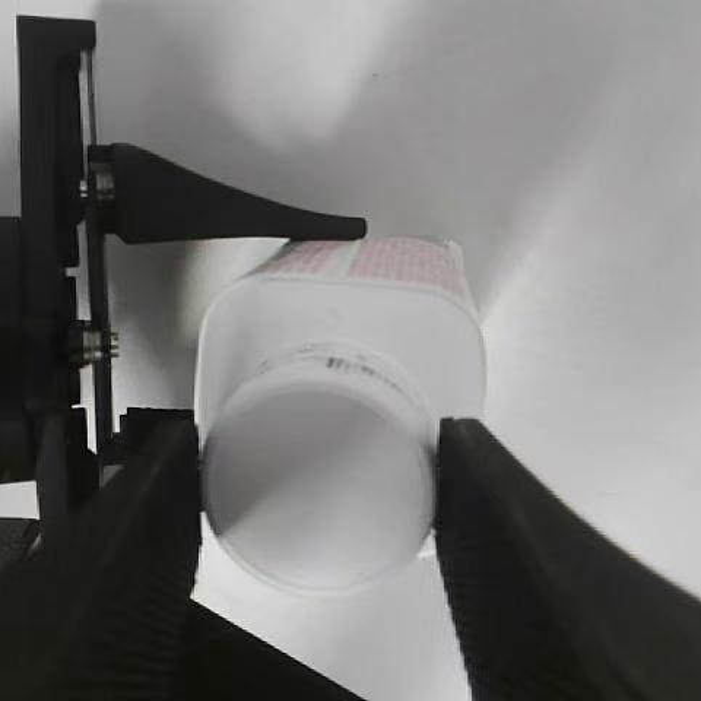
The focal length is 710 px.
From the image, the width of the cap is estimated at 3.7 centimetres.
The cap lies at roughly 11.4 centimetres from the camera.
